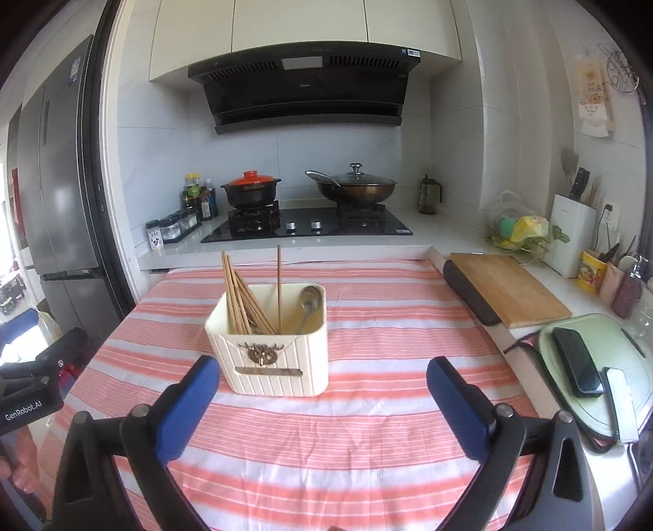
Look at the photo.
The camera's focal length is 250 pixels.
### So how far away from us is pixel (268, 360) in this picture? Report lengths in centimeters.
31.2 cm

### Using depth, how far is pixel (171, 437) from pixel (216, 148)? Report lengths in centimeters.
137.8 cm

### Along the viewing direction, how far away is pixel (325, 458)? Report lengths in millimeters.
263 mm

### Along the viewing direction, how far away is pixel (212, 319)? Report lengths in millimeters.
333 mm

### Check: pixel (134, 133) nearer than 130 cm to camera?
yes

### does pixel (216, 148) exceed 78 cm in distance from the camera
yes

